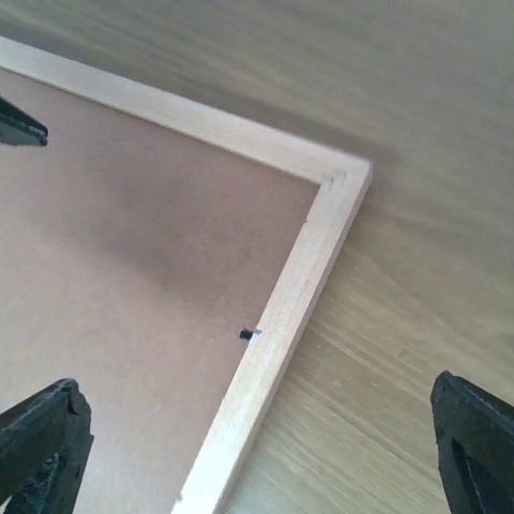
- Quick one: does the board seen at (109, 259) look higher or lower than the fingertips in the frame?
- In the frame, the board seen at (109, 259) appears higher than the fingertips.
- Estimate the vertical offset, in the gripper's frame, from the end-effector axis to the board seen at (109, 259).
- You'd move 3.2 cm down.
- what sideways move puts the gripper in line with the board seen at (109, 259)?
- Maybe 8.4 cm to the left.
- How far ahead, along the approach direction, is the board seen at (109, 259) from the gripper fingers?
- About 13.7 cm, forward only.
